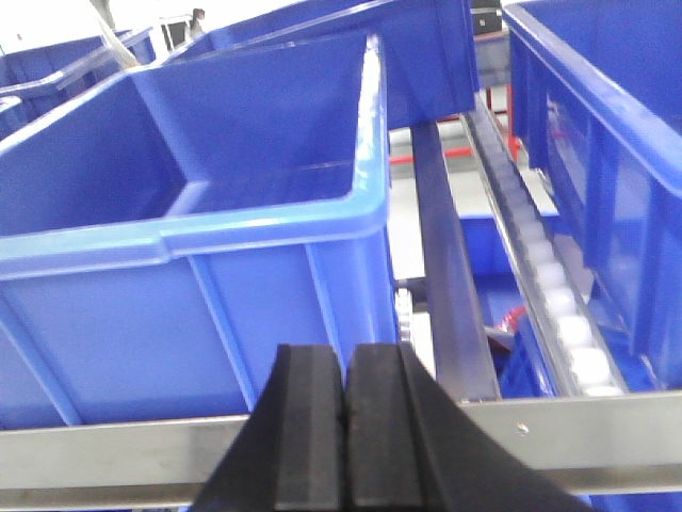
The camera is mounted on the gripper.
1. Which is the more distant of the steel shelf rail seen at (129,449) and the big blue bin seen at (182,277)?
The steel shelf rail.
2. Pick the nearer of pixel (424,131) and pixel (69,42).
Pixel (424,131).
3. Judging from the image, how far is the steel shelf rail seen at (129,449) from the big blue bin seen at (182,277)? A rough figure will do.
6 in.
